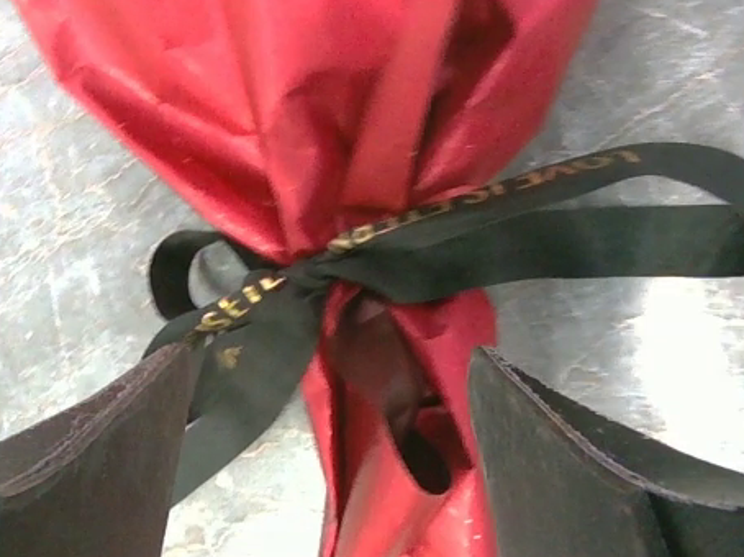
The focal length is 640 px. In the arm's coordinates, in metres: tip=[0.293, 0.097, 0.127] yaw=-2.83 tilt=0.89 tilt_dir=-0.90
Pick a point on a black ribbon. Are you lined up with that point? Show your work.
Black ribbon: pixel (500, 233)
Where the gripper would land, going straight down: (409, 325)
Error right in the image: about 0.028 m
Error up in the image: about 0.030 m
Image right, in the arm's axes = (cos(yaw), sin(yaw)) = (cos(-2.83), sin(-2.83)) = (-0.952, -0.307)
Image up, in the arm's axes = (-sin(yaw), cos(yaw)) = (0.307, -0.952)
Move = error right * image right + error up * image up = 0.028 * (-0.952, -0.307) + 0.030 * (0.307, -0.952) = (-0.017, -0.037) m
New position = tip + move = (0.293, 0.097) + (-0.017, -0.037) = (0.276, 0.060) m
Length of the move = sqrt((-0.017)^2 + (-0.037)^2) = 0.041 m
Lined up (within 0.02 m)? 0.041 >= 0.02, so no
